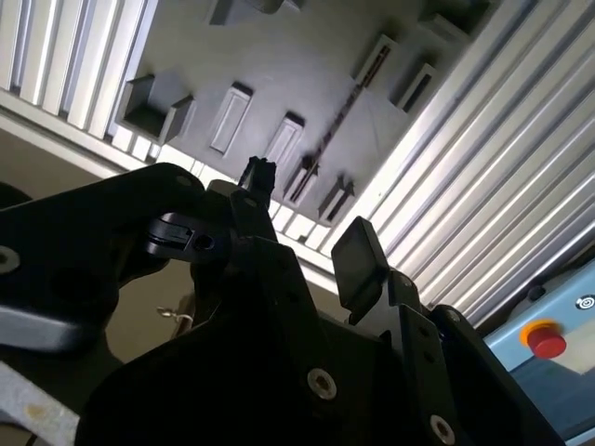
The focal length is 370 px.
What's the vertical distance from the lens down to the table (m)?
0.299
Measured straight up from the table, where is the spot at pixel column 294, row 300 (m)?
0.235
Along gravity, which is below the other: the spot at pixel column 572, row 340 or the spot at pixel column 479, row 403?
spot at pixel column 572, row 340
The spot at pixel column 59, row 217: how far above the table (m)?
0.234
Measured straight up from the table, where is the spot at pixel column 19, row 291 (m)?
0.254
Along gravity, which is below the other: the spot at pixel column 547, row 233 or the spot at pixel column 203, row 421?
spot at pixel column 547, row 233
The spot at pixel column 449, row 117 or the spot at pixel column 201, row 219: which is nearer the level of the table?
spot at pixel column 449, row 117
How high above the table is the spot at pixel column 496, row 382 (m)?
0.240
